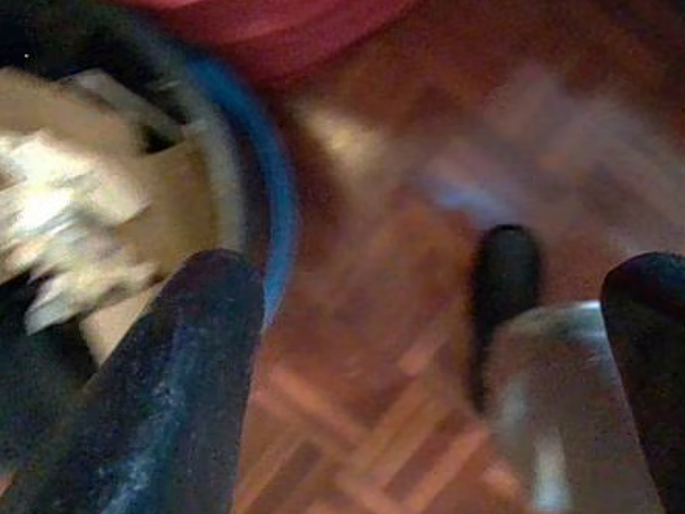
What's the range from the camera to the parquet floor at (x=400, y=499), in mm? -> 678 mm
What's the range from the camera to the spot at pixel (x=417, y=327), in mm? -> 652 mm
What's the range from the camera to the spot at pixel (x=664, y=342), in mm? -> 81 mm
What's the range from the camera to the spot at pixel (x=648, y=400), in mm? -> 85 mm
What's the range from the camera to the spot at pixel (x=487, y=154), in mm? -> 622 mm
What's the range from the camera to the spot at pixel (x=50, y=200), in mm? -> 479 mm
